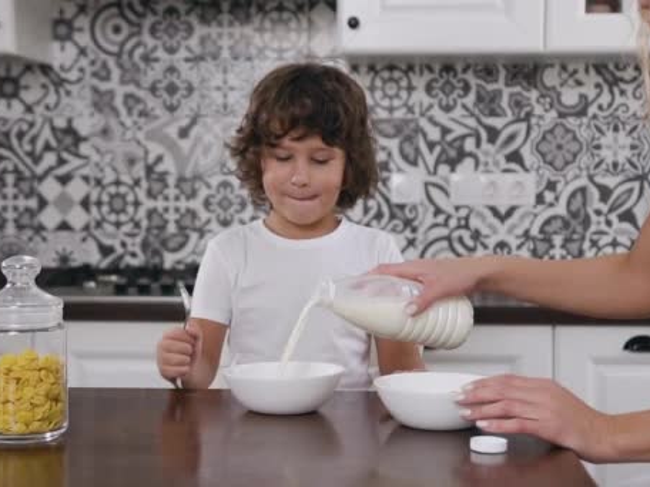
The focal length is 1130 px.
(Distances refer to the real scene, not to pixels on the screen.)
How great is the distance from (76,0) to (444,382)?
202 centimetres

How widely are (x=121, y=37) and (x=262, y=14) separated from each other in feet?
1.28

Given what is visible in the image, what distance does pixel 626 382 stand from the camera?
8.42ft

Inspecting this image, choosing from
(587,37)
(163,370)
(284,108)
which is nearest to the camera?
(163,370)

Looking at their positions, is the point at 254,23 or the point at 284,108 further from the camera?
the point at 254,23

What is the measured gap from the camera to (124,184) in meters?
3.11

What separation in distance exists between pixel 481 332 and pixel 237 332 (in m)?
0.73

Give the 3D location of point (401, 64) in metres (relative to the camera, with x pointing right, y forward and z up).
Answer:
(0.21, 3.06, 0.48)

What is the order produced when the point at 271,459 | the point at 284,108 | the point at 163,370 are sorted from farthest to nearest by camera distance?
the point at 284,108 → the point at 163,370 → the point at 271,459

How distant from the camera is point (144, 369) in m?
2.57

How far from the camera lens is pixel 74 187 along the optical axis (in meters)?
3.11

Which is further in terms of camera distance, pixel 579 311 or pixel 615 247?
pixel 615 247

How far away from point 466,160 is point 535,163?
19 centimetres

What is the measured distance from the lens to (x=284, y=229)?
208cm

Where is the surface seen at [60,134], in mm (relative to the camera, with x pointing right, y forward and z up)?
(-727, 3104, 300)

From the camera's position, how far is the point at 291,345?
1447 mm

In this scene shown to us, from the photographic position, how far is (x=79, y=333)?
2.56 metres

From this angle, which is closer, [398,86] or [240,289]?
[240,289]

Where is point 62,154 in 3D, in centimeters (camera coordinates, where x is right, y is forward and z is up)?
(-72, 311, 25)

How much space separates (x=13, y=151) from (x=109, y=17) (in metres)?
0.45

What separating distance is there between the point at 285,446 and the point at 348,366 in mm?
735

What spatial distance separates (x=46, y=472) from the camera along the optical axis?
1126 mm

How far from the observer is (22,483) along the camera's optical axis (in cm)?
109
